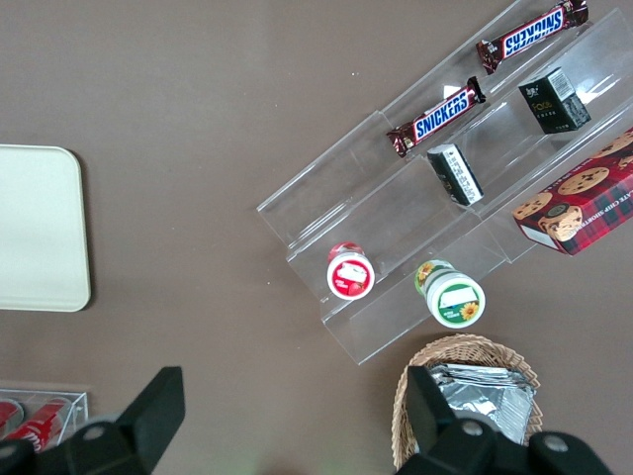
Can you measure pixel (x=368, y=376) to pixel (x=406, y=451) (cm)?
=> 12.8 centimetres
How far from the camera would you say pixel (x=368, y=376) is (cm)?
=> 65.5 centimetres
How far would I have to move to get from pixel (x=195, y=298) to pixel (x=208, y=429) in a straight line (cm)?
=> 23.3 centimetres
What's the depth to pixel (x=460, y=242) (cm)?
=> 51.7 centimetres
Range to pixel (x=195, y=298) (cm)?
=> 62.7 centimetres
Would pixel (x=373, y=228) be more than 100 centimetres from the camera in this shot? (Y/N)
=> N
